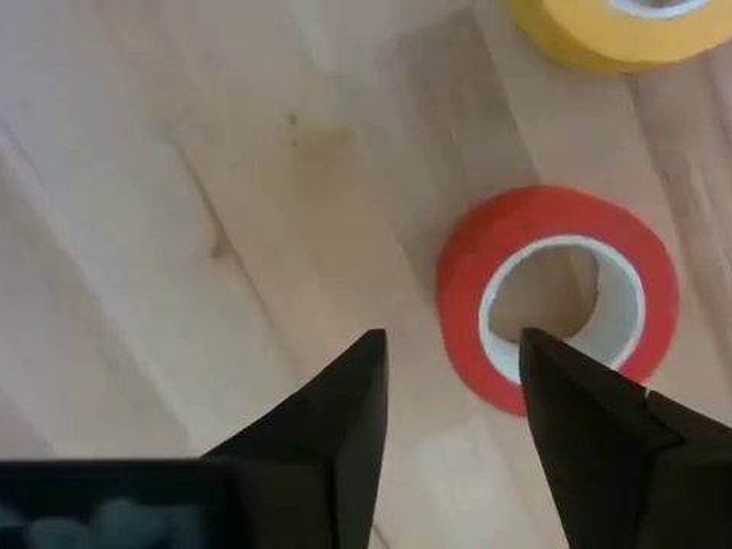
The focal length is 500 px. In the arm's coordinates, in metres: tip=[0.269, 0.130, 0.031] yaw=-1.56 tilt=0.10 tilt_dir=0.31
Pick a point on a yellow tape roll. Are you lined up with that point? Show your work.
Yellow tape roll: pixel (601, 35)
Where the gripper would land: (462, 318)
Gap right in the picture ~ 0.029 m
Gap up in the picture ~ 0.069 m
Picture right, in the arm's axes = (cos(yaw), sin(yaw)) = (cos(-1.56), sin(-1.56)) = (0.011, -1.000)
Picture up, in the arm's axes = (-sin(yaw), cos(yaw)) = (1.000, 0.011)
Move = gap right * picture right + gap up * picture up = 0.029 * (0.011, -1.000) + 0.069 * (1.000, 0.011) = (0.069, -0.028) m
New position = tip + move = (0.269, 0.130) + (0.069, -0.028) = (0.338, 0.102) m
Length of the move = sqrt(0.069**2 + (-0.028)**2) = 0.074 m
Lined up (within 0.02 m)? 0.074 >= 0.02, so no
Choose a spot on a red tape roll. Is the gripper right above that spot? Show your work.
Red tape roll: pixel (537, 218)
Where the gripper would land: (462, 318)
Gap right in the picture ~ 0.019 m
Gap up in the picture ~ 0.027 m
Picture right, in the arm's axes = (cos(yaw), sin(yaw)) = (cos(-1.56), sin(-1.56)) = (0.011, -1.000)
Picture up, in the arm's axes = (-sin(yaw), cos(yaw)) = (1.000, 0.011)
Move = gap right * picture right + gap up * picture up = 0.019 * (0.011, -1.000) + 0.027 * (1.000, 0.011) = (0.027, -0.019) m
New position = tip + move = (0.269, 0.130) + (0.027, -0.019) = (0.296, 0.111) m
Length of the move = sqrt(0.027**2 + (-0.019)**2) = 0.033 m
Lined up (within 0.02 m)? 0.033 >= 0.02, so no
